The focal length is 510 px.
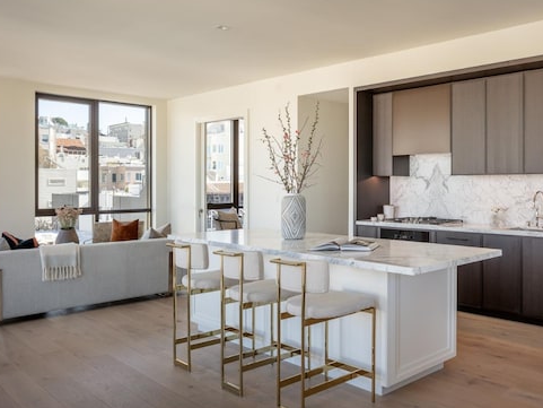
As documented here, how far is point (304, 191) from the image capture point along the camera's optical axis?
23.4 ft

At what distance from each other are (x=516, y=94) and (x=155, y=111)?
5817mm

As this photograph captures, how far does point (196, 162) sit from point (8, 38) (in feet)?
12.3

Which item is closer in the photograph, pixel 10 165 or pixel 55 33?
pixel 55 33

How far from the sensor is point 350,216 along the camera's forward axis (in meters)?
6.28

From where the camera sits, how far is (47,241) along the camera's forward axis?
7.64 metres

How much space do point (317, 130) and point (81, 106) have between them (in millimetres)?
3857

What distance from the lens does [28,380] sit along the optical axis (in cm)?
331

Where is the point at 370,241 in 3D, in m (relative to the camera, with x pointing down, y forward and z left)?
(0.27, 3.78, -0.72)

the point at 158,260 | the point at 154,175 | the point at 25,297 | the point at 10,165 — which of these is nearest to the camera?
the point at 25,297

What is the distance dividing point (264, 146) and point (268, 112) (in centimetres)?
48

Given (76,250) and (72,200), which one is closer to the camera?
(76,250)

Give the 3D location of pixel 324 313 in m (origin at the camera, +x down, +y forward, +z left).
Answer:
(0.61, 2.90, -0.30)

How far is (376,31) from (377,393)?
3.44 metres

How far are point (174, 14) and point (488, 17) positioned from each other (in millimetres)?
2804

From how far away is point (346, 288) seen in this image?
3.41 meters

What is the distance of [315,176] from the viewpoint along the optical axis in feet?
23.7

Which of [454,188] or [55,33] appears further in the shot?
[454,188]

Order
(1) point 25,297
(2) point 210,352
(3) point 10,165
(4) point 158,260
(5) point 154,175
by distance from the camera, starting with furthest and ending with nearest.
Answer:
(5) point 154,175
(3) point 10,165
(4) point 158,260
(1) point 25,297
(2) point 210,352

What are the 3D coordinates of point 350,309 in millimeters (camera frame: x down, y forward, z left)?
(606, 2988, -453)

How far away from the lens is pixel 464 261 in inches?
122

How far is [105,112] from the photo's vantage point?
8410mm

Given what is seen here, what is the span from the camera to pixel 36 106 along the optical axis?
756cm
